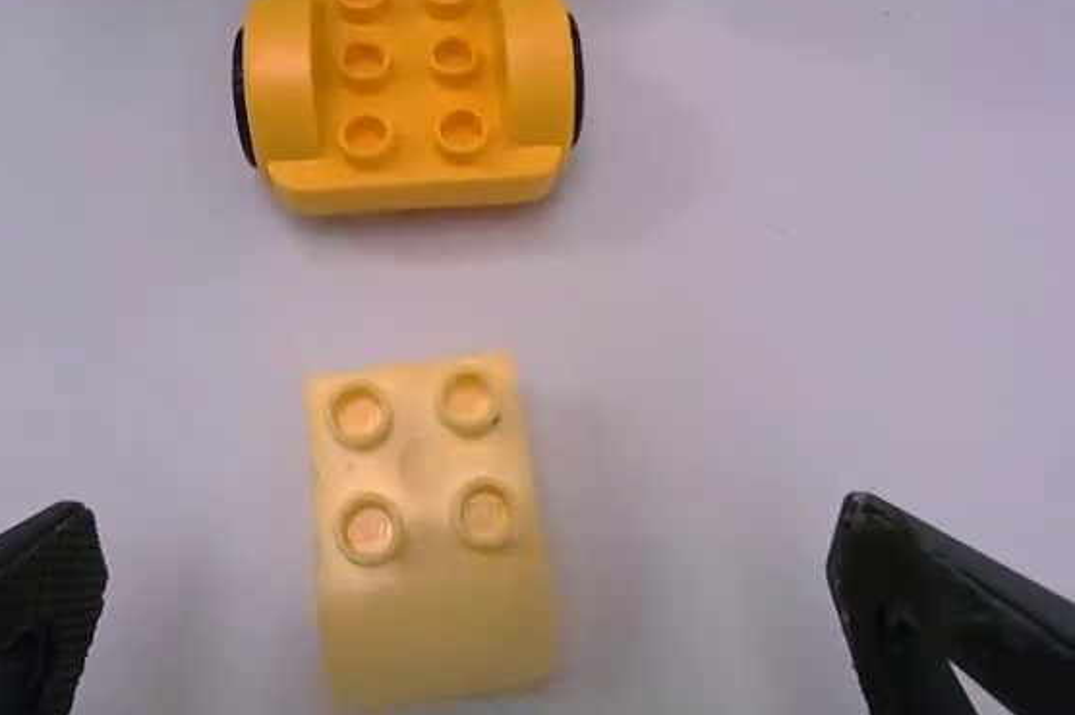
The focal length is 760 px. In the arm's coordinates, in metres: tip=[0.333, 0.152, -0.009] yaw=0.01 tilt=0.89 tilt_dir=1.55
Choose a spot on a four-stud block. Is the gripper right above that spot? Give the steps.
Four-stud block: pixel (430, 538)
Where the gripper would land: (461, 549)
Error right in the image ~ -0.004 m
Error up in the image ~ 0.002 m
Image right, in the arm's axes = (cos(yaw), sin(yaw)) = (cos(0.01), sin(0.01)) = (1.000, 0.010)
Image up, in the arm's axes = (-sin(yaw), cos(yaw)) = (-0.010, 1.000)
Move = error right * image right + error up * image up = -0.004 * (1.000, 0.010) + 0.002 * (-0.010, 1.000) = (-0.004, 0.002) m
Target = tip + move = (0.333, 0.152) + (-0.004, 0.002) = (0.329, 0.154) m
Distance to move = sqrt((-0.004)**2 + 0.002**2) = 0.004 m
Lined up (within 0.02 m)? 0.004 < 0.02, so yes
